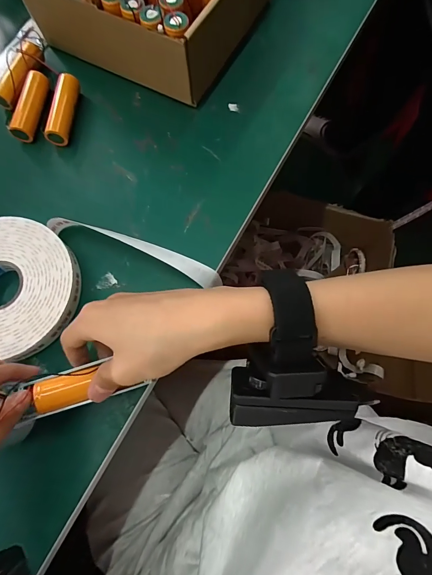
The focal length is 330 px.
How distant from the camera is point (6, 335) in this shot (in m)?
0.263

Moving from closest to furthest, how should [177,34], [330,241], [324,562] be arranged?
[324,562]
[177,34]
[330,241]

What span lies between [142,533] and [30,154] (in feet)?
1.413

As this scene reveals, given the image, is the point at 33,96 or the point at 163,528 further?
the point at 163,528

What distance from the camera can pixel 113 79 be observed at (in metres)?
0.357

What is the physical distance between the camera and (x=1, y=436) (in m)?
0.195

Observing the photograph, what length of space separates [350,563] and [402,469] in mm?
58

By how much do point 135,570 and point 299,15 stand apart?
2.149 feet

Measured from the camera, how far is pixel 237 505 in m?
0.289

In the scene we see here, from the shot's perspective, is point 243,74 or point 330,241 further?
point 330,241

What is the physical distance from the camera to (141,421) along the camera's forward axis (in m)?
0.414

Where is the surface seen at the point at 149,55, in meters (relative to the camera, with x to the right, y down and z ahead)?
(-0.063, -0.218, 0.306)

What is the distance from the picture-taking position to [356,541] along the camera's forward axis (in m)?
0.152

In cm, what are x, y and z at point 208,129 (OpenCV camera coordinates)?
(-0.7, -16.3, 33.5)

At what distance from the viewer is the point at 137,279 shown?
0.955 ft

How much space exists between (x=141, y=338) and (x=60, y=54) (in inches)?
14.67

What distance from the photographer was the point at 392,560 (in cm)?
13.6

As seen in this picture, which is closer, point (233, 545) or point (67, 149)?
point (233, 545)

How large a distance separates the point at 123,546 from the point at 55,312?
0.986 ft

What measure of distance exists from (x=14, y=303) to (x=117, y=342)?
133 mm

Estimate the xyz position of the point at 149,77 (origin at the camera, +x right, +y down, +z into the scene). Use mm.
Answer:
(-68, -215, 333)

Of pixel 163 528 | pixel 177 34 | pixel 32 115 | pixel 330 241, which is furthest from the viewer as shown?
pixel 330 241

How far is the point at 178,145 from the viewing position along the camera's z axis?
0.331m
